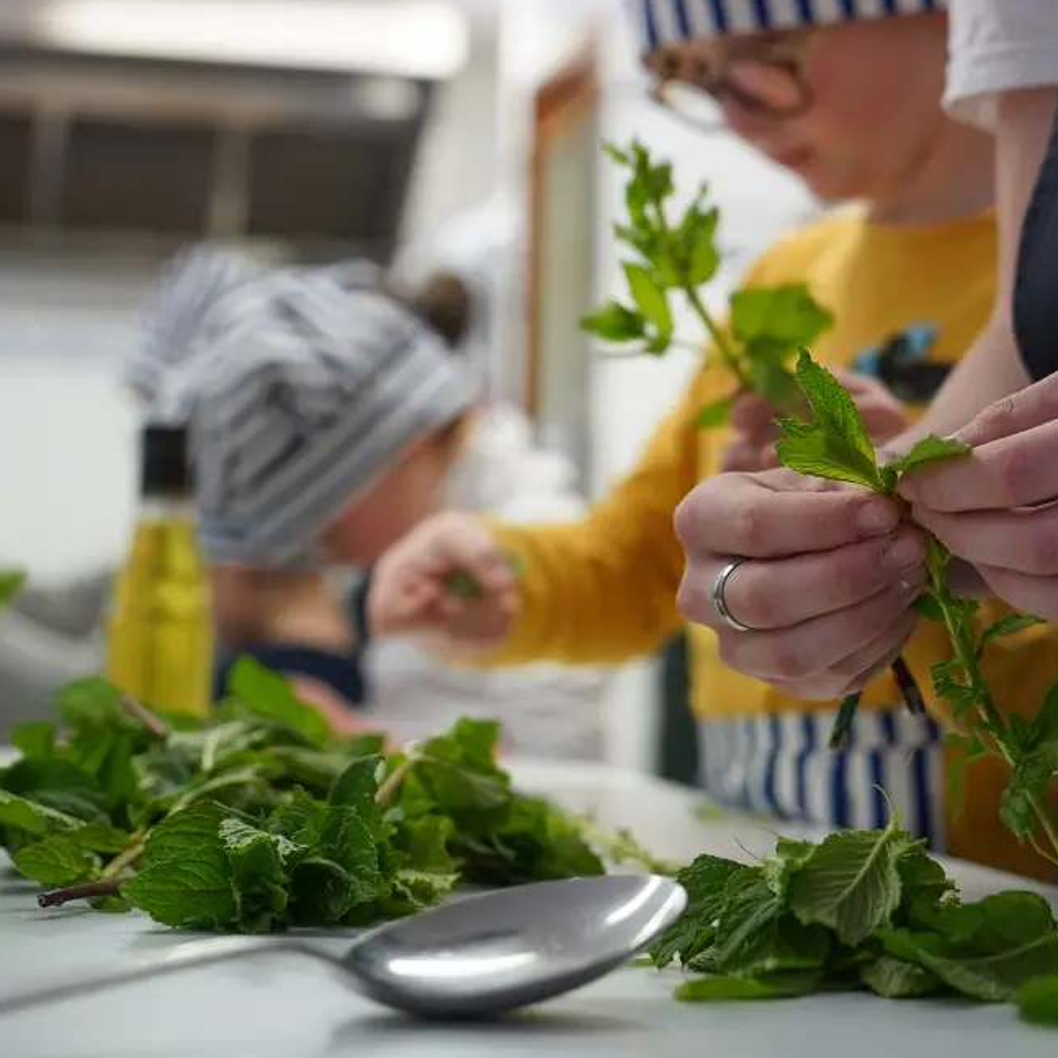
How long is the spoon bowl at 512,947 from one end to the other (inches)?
3.9 in
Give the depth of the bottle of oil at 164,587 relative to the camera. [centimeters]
144.9 cm
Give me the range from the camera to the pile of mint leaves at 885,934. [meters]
0.804 m
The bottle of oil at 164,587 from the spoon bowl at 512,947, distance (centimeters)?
71.4 cm
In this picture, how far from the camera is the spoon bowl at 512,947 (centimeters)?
78.3 cm
